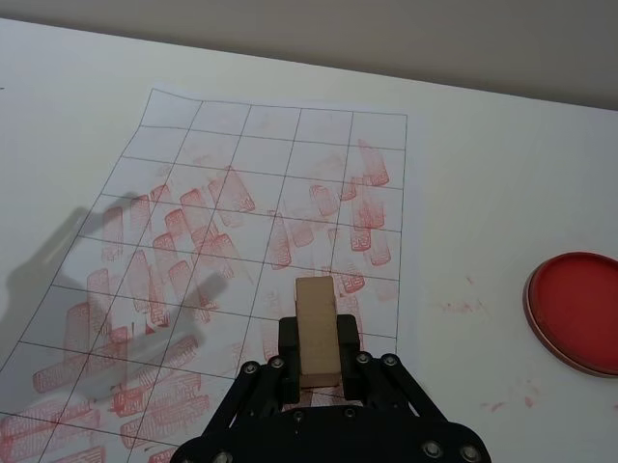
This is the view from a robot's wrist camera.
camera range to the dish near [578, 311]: 21 centimeters
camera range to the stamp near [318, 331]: 17 centimeters
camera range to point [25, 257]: 24 centimeters
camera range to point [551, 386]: 19 centimeters
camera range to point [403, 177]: 26 centimeters
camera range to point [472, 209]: 24 centimeters
